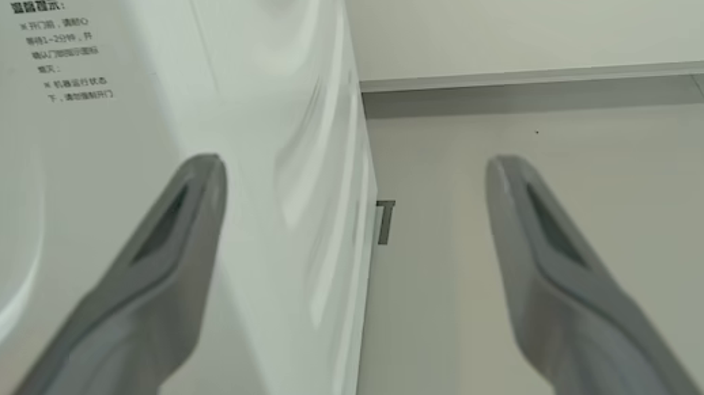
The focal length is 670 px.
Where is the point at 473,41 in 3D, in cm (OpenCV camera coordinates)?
(16.5, -21.1, 88.7)

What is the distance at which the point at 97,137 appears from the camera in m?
0.277

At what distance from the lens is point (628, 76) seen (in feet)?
2.947

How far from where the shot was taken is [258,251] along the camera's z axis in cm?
36.9

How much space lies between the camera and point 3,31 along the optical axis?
248mm

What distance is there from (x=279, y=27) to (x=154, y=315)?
37.2 cm

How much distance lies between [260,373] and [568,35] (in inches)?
26.34

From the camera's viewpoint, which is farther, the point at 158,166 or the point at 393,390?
the point at 393,390

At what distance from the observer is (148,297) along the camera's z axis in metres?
0.079

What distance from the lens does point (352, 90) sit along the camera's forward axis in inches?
27.14

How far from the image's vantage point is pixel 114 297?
0.260 feet

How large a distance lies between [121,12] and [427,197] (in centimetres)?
64.0

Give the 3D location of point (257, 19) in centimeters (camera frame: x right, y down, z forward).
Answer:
(-5.5, -10.4, 38.0)

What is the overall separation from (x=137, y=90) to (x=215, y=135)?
0.186 ft

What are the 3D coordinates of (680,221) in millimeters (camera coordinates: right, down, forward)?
(366, 26, 759)

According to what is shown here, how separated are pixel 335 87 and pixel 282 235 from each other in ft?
0.736

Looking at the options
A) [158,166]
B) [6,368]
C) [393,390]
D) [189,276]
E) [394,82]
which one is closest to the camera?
[189,276]

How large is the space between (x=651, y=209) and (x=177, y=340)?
78.8cm

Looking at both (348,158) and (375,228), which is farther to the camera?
(375,228)

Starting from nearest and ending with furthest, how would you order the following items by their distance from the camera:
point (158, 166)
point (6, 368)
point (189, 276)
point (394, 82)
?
point (189, 276)
point (158, 166)
point (6, 368)
point (394, 82)

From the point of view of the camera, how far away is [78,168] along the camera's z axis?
28.9cm

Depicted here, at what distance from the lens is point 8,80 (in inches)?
11.14
